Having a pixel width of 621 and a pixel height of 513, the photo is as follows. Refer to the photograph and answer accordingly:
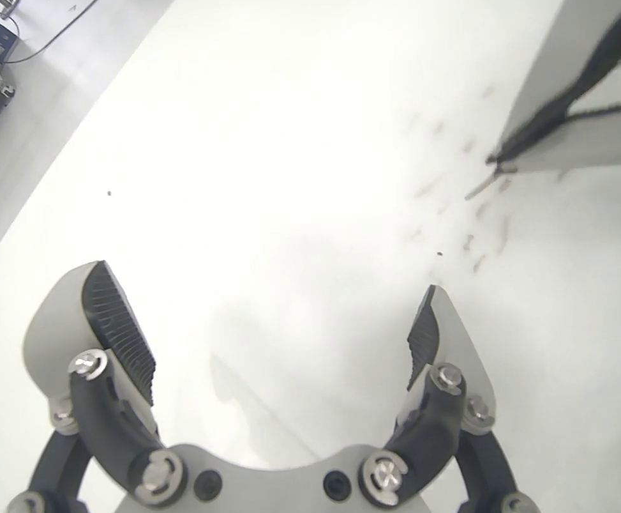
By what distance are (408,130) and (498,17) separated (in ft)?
0.25

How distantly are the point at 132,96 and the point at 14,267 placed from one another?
18.1cm

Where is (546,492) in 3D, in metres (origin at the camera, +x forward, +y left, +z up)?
(0.110, -0.089, -0.088)

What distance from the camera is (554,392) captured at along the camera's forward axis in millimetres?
117

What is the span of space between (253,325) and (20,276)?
0.23 metres

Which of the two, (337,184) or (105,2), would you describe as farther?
(105,2)

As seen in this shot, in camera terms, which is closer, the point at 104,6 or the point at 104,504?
the point at 104,504

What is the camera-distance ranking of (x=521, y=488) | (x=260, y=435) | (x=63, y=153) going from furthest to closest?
1. (x=63, y=153)
2. (x=260, y=435)
3. (x=521, y=488)

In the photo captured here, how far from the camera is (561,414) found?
11.5cm

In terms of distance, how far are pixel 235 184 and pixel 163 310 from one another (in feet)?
0.29

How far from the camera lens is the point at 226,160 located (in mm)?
191

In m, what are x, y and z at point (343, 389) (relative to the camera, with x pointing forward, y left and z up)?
(0.138, -0.015, -0.061)

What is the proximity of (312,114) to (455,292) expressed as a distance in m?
0.12

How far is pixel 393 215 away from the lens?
151 mm

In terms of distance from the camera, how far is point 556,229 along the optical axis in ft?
0.43

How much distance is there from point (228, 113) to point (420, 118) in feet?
0.39

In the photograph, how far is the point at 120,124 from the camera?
0.773 feet

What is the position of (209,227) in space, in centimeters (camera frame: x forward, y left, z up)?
(18.2, 6.2, 1.8)

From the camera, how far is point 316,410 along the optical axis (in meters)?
0.14

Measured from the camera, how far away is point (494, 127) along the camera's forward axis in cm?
14.8

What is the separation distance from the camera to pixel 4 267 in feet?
0.78

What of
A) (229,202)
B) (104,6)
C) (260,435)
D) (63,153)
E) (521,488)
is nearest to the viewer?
(521,488)

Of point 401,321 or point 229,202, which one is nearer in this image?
point 401,321
